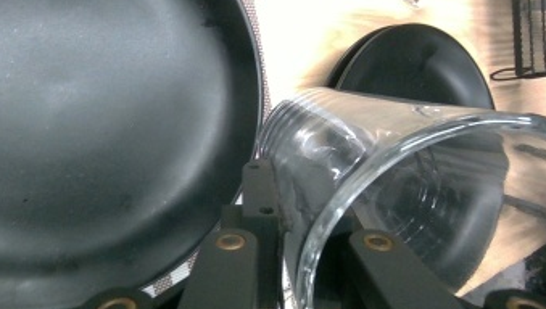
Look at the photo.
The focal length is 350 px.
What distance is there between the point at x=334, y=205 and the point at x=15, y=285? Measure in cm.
15.3 centimetres.
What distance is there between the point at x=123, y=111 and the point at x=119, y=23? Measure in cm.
4.8 centimetres.
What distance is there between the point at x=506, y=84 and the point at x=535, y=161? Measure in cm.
37.6 centimetres.
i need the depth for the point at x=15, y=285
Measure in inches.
5.8 inches.
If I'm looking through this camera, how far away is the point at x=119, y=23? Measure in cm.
18.6 centimetres.
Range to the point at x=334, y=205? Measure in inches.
3.1 inches.
